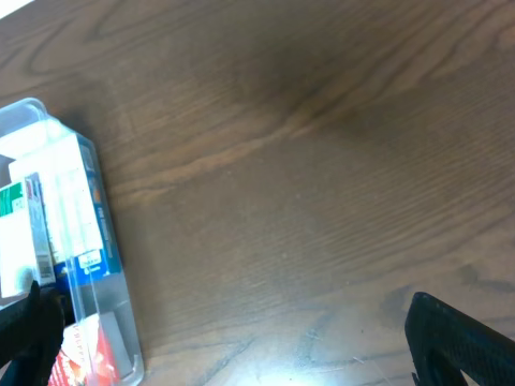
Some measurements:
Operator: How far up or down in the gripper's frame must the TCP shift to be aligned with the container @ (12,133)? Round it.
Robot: Go 0.03m down.
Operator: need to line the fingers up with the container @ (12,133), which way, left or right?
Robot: It's left for the container @ (12,133).
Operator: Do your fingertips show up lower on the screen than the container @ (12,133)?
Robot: Yes.
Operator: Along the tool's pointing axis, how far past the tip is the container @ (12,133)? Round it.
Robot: I'd say 0.30m.
